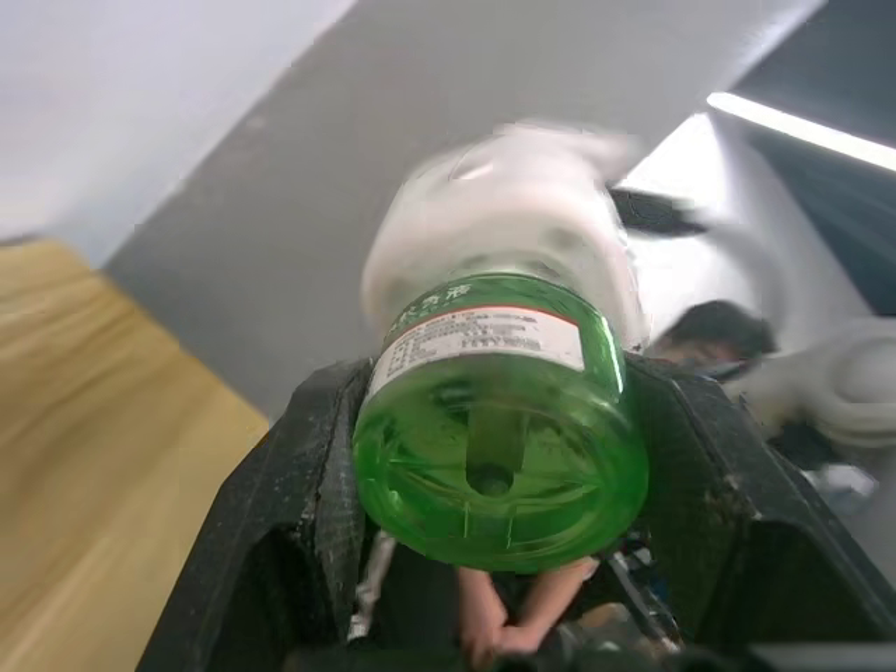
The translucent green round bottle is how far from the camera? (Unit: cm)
8.0 cm.
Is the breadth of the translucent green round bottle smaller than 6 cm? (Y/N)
Y.
